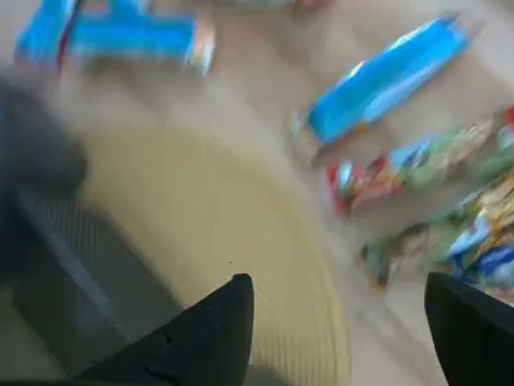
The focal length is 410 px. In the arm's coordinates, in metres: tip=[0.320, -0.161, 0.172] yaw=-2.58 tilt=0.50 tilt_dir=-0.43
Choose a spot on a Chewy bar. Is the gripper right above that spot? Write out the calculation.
Chewy bar: at (384, 80)
Going straight down, the gripper lands at: (397, 266)
Error right in the picture ≈ -0.007 m
Error up in the picture ≈ 0.118 m
Picture right, in the arm's axes = (cos(yaw), sin(yaw)) = (cos(-2.58), sin(-2.58)) = (-0.846, -0.533)
Picture up, in the arm's axes = (-sin(yaw), cos(yaw)) = (0.533, -0.846)
Move = error right * picture right + error up * picture up = -0.007 * (-0.846, -0.533) + 0.118 * (0.533, -0.846) = (0.069, -0.096) m
Goal = tip + move = (0.320, -0.161) + (0.069, -0.096) = (0.389, -0.257) m
Distance to move = sqrt(0.069^2 + (-0.096)^2) = 0.118 m
Lined up (within 0.02 m)? 0.118 >= 0.02, so no
